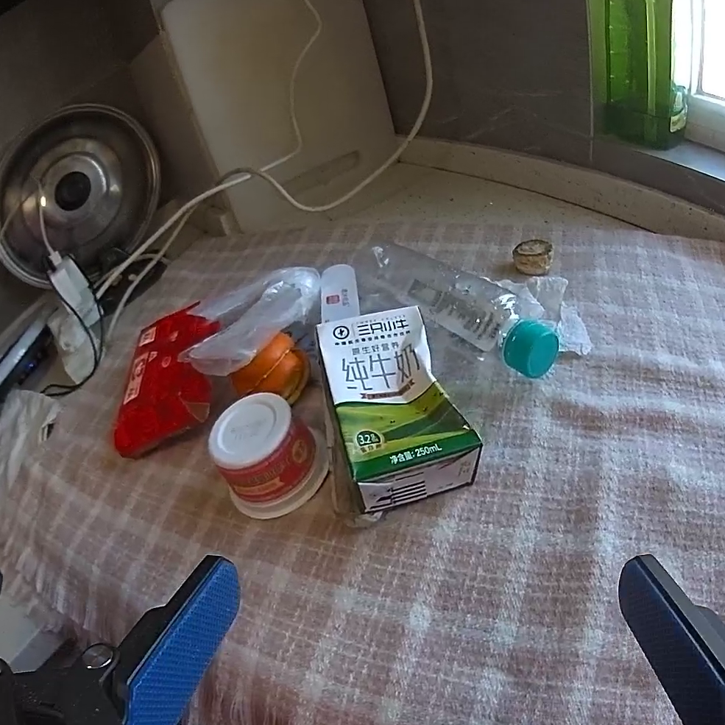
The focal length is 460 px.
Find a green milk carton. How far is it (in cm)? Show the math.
Location: (391, 410)
Edge pixels: (331, 419), (453, 405)
Apparent size = √((453 − 331)² + (419 − 405)²) = 123 px
True size ≈ 6.0 cm
Distance from the camera = focal length × true size ÷ apparent size = 460 × 6.0 ÷ 123 = 22.4 cm
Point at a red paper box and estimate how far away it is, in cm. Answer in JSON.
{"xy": [163, 391], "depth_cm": 28.6}
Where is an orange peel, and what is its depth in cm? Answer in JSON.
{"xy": [271, 373], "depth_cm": 28.9}
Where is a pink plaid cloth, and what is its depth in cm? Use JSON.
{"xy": [586, 498], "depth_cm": 22.2}
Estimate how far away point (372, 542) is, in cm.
23.0
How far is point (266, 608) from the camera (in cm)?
21.4
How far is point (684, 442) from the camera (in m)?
0.236
